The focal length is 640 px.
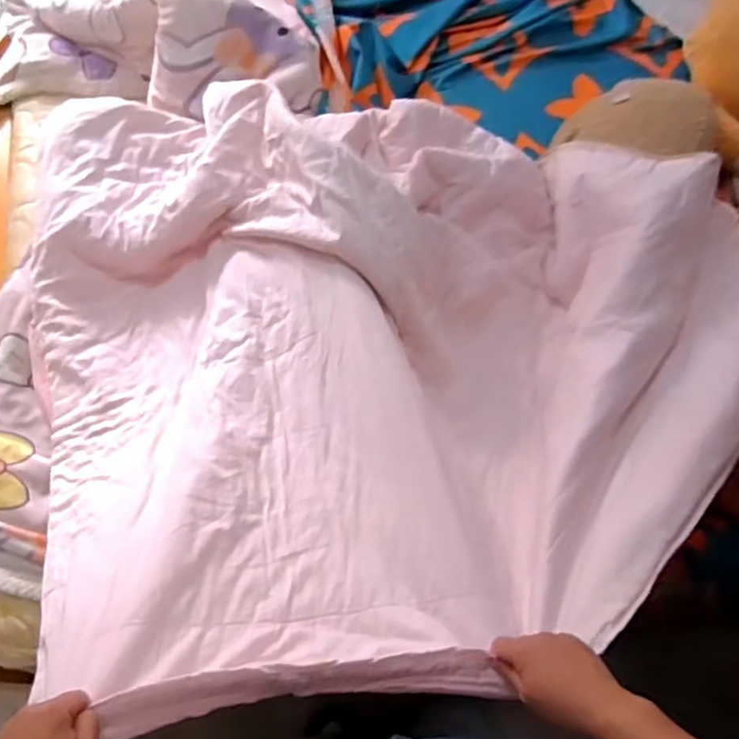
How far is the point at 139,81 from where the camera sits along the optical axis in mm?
1380

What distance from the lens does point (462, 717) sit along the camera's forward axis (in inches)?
30.17

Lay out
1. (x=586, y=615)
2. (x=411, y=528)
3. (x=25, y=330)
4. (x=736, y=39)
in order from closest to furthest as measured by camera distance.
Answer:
(x=586, y=615) < (x=411, y=528) < (x=25, y=330) < (x=736, y=39)

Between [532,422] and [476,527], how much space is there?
0.879 ft

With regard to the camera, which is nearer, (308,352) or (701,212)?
(308,352)

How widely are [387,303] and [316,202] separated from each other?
179mm

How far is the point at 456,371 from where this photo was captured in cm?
100.9

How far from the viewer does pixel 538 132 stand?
1355 millimetres

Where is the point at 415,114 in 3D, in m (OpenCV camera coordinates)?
(0.069, -0.427, 1.191)

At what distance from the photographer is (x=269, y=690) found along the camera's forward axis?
0.54 m

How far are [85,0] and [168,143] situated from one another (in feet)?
1.59

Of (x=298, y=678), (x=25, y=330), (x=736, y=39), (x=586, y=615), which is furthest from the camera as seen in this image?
(x=736, y=39)

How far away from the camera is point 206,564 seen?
665 mm

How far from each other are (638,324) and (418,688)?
0.57m

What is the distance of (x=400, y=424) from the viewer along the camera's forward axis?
0.80 metres

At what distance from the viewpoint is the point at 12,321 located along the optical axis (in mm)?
1021

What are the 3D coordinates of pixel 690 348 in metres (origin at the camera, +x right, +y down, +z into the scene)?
(0.427, -0.018, 0.941)

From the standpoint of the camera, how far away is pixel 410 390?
0.82 m

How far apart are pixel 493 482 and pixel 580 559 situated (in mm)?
180

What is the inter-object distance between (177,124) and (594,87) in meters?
0.83

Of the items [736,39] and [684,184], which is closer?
[684,184]

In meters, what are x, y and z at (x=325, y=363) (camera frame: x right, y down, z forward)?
(-0.063, -0.003, 0.866)
